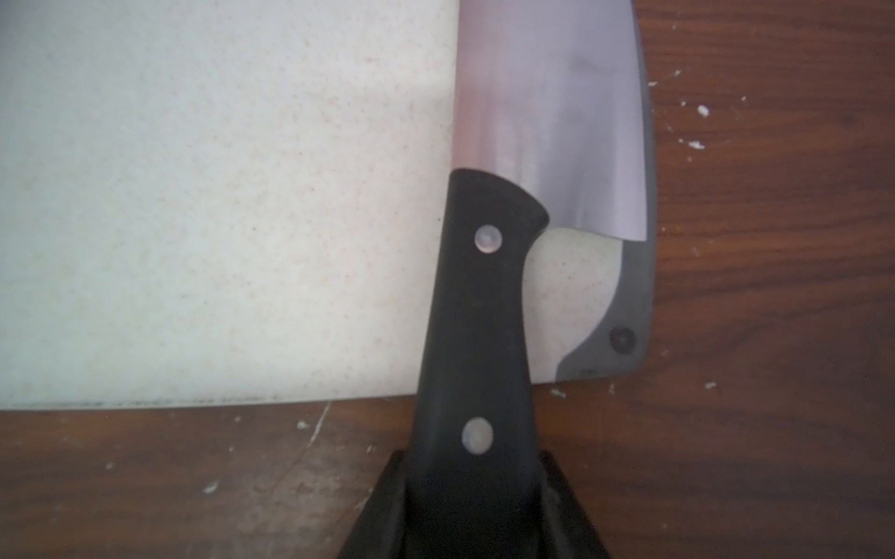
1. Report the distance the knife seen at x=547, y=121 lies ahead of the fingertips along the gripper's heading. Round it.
Looks like 0.06m.
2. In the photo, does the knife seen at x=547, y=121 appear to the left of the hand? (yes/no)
no
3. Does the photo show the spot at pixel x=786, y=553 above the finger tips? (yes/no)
No.
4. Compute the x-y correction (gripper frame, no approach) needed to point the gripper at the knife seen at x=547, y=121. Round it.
Move 0.03m right and 0.09m up.
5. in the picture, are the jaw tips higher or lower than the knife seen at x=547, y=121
In the picture, the jaw tips appear lower than the knife seen at x=547, y=121.
